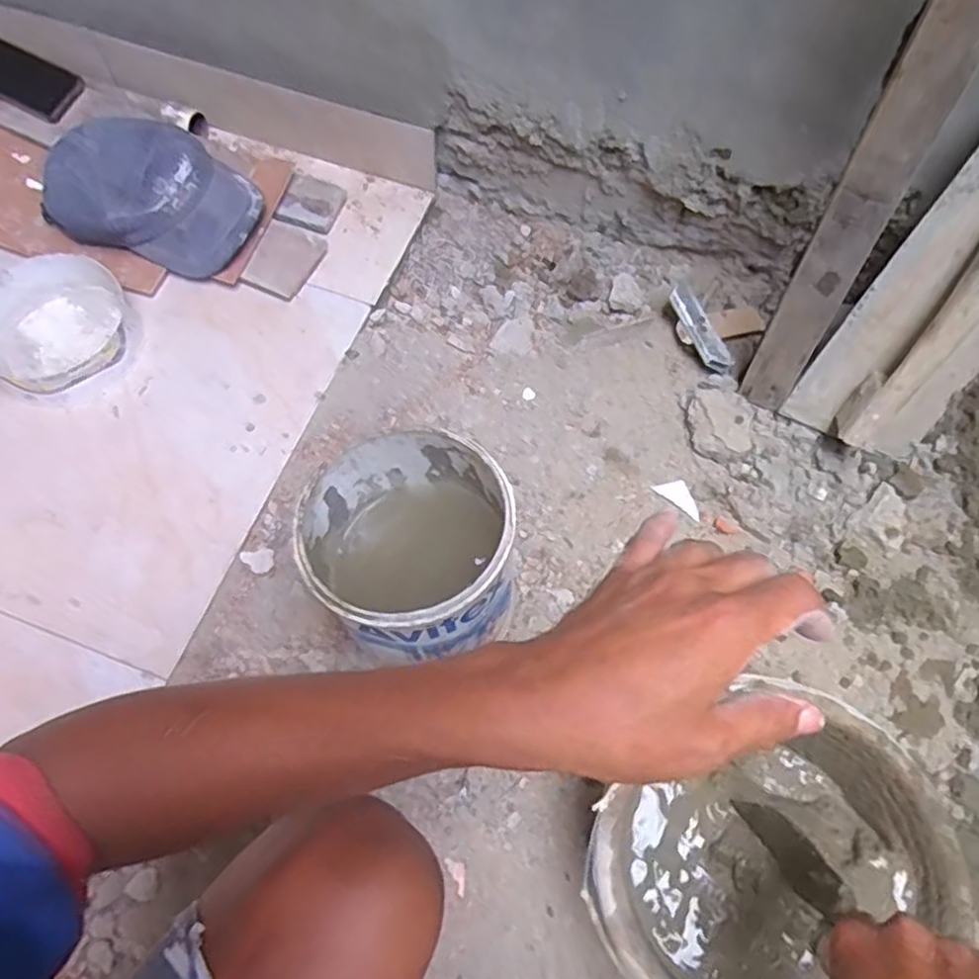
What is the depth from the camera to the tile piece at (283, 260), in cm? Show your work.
Opposite edges: (301, 228), (267, 293)
True span across the view ≈ 9.3 cm
Span in the image = sqrt((301 - 267)^2 + (293 - 228)^2) = 73 px
Focal length ≈ 700 px
Depth = focal length * true span / span in the image = 700 * 9.3 / 73 = 89.2 cm
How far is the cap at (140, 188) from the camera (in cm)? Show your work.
Opposite edges: (48, 153), (257, 226)
True span across the view ≈ 27.1 cm
Span in the image = sqrt((257 - 48)^2 + (226 - 153)^2) = 221 px
Depth = focal length * true span / span in the image = 700 * 27.1 / 221 = 85.8 cm
